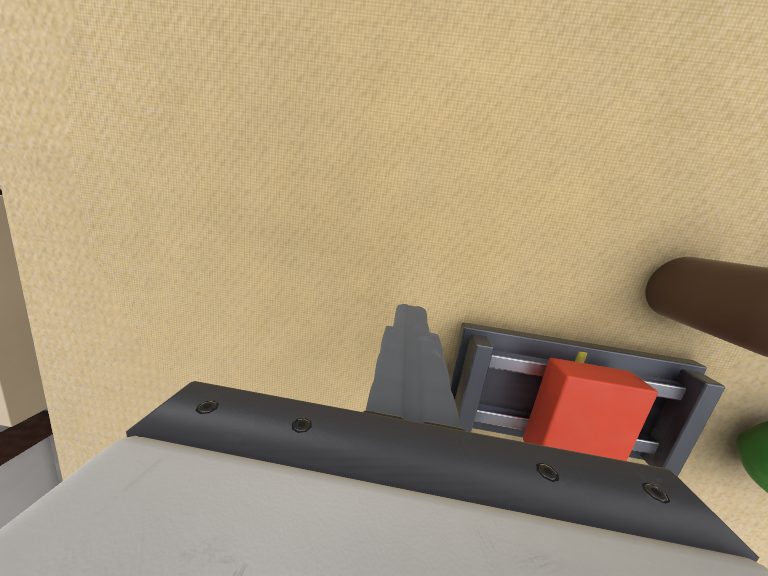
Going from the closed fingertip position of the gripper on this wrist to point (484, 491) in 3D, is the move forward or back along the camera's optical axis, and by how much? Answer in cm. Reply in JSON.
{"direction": "back", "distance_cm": 14.9}

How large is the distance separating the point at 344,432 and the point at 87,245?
1.275 feet

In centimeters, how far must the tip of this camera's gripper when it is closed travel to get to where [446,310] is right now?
8.2

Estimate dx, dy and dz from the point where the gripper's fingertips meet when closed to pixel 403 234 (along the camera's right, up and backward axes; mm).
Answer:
(0, 74, -55)

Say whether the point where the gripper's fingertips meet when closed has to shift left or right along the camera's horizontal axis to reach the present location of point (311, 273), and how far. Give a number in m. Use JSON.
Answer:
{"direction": "left", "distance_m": 0.092}

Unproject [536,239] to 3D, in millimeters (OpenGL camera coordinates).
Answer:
(138, 44, -251)

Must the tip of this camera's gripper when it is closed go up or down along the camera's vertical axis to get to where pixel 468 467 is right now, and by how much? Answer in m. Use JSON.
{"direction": "down", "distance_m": 0.016}

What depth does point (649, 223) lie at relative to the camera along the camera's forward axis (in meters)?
0.239

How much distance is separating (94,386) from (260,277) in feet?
0.888

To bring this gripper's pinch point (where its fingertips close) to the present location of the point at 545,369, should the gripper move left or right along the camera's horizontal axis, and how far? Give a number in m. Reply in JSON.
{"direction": "right", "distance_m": 0.128}

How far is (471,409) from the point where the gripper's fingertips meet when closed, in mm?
118

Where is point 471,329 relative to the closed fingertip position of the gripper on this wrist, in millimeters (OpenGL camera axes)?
(64, -15, -55)

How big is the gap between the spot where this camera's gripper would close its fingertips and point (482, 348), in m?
0.079

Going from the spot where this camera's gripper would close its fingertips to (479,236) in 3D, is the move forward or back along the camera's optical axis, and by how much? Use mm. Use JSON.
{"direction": "forward", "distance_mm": 49}

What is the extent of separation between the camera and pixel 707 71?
0.210 m

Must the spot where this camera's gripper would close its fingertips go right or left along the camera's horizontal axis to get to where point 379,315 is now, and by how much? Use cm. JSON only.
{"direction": "left", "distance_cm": 2.3}

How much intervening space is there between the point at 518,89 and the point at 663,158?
0.431 feet

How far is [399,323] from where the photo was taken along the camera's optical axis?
166mm

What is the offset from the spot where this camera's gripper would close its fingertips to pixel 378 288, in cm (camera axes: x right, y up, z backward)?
(-2.4, 2.4, -7.0)

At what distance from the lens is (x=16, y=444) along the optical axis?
1.239 metres
